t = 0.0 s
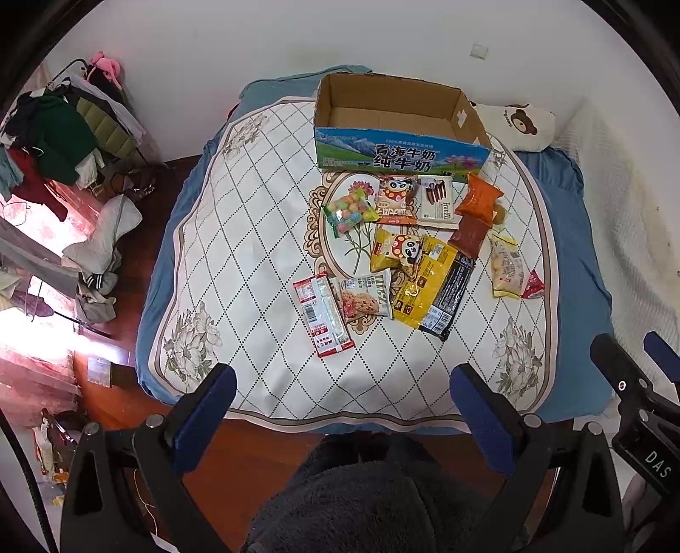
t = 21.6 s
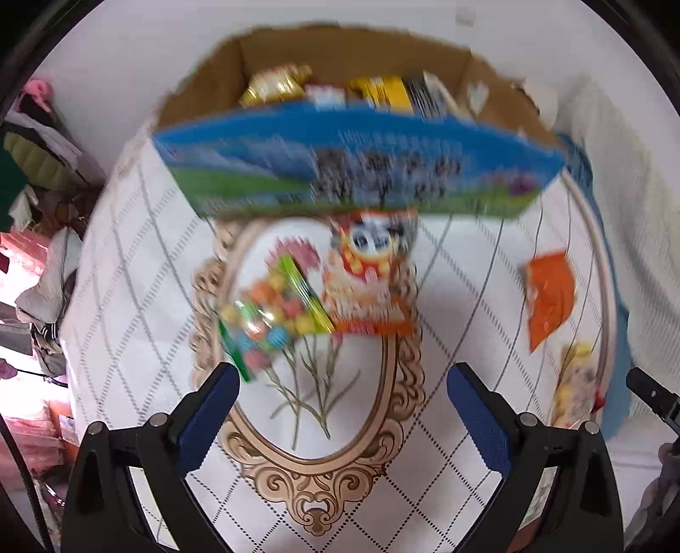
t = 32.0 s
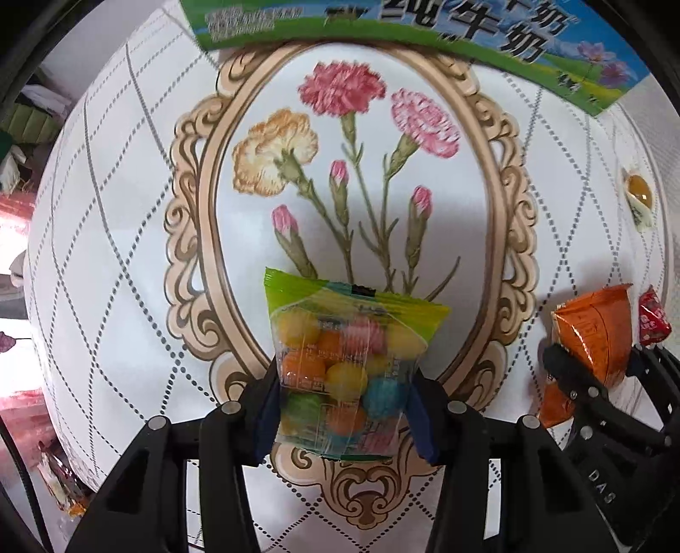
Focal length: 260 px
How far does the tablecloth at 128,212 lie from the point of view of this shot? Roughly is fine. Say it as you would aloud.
nine centimetres

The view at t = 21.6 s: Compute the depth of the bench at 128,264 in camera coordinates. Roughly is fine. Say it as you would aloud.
twenty centimetres

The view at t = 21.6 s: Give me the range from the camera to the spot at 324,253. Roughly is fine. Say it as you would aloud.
twenty-one centimetres

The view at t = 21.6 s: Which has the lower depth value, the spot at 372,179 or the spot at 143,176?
the spot at 372,179

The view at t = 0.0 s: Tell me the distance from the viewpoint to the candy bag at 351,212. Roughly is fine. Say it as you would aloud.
forty centimetres

